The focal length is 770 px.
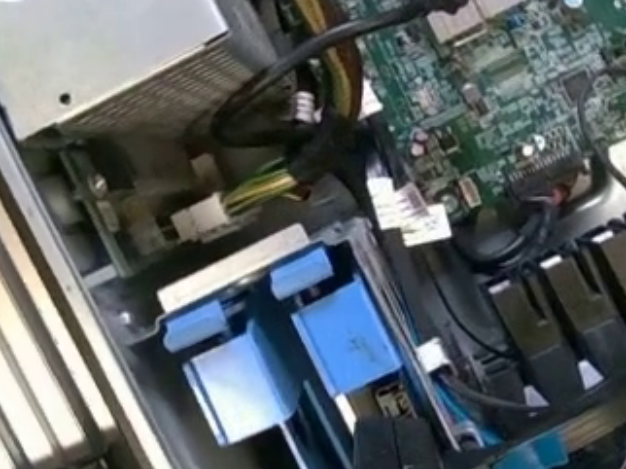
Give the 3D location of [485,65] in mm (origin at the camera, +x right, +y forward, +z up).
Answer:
(76, 334, 74)

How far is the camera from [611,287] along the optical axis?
265 mm

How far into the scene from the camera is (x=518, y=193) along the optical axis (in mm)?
332

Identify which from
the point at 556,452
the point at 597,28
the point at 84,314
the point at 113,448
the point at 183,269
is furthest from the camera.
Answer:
the point at 113,448

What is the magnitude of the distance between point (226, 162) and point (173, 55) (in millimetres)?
153

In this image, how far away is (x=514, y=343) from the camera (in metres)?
0.268

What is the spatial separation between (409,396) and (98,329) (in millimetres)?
86

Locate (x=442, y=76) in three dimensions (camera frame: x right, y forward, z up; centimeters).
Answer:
(5.7, 33.5, 6.9)

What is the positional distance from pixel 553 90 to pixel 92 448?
27.7 centimetres

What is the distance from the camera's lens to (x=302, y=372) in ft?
0.803

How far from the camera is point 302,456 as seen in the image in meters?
0.239

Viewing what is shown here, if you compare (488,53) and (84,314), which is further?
(488,53)

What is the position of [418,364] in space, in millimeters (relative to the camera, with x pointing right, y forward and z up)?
(31, 220, -37)

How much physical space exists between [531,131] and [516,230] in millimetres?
44

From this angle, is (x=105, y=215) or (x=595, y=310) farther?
(x=595, y=310)

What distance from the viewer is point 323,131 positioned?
0.888 ft

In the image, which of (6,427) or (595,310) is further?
(6,427)

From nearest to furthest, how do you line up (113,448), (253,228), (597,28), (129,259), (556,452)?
(556,452) → (129,259) → (253,228) → (597,28) → (113,448)

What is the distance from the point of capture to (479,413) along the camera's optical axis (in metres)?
0.260

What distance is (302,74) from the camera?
343mm

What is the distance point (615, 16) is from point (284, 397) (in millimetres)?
228

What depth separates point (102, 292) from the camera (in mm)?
211

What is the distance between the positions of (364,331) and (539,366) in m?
0.089
